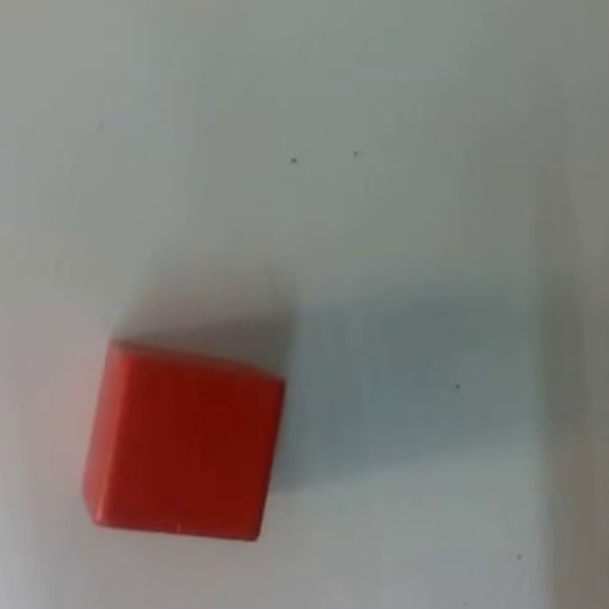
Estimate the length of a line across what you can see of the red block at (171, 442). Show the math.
Actual span: about 3.4 cm
Edges: (91, 429), (273, 459)
Span in the image = sqrt((273 - 91)^2 + (459 - 429)^2) = 184 px
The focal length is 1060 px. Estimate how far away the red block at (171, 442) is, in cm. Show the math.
Distance = focal length * actual span / span in the image = 1060 * 3.4 / 184 = 19.6 cm
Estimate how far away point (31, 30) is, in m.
0.192
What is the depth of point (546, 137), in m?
0.230
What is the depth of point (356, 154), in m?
0.215
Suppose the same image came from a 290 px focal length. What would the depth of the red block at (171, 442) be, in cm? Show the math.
Distance = focal length * actual span / span in the image = 290 * 3.4 / 184 = 5.4 cm
